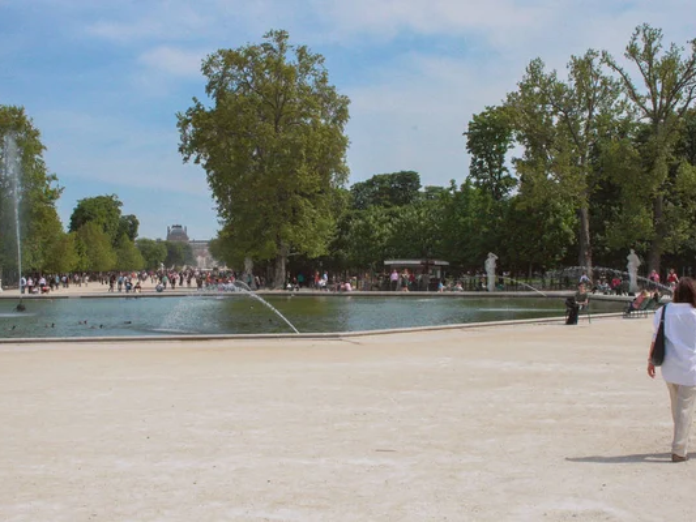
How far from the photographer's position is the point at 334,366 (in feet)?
43.4

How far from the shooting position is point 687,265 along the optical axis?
186 feet

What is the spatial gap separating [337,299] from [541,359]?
28954mm

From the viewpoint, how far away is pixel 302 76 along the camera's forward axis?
53.6 m

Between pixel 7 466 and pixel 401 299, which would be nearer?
pixel 7 466

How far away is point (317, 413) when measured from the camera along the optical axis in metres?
8.82

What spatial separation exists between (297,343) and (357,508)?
39.4ft

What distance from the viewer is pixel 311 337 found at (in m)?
18.2

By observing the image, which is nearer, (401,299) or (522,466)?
(522,466)

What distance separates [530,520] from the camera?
509 centimetres

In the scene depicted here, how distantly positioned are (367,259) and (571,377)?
5477 cm

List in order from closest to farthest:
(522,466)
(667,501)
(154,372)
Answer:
(667,501) < (522,466) < (154,372)

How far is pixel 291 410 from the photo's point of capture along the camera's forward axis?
899 centimetres

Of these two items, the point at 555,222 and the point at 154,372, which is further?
the point at 555,222

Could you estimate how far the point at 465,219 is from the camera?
56.6 meters

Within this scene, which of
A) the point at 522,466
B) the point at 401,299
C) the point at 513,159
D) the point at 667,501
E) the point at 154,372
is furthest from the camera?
the point at 513,159

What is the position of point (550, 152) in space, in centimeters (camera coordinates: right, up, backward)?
(1217, 656, -4808)

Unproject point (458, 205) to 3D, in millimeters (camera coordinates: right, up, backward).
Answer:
(8008, 4006, -57568)

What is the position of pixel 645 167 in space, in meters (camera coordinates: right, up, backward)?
(16.84, 5.28, -45.33)

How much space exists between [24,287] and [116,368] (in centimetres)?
5235

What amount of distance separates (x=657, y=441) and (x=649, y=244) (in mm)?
45906

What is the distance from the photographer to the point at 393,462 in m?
6.58

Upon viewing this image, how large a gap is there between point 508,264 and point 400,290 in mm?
11092
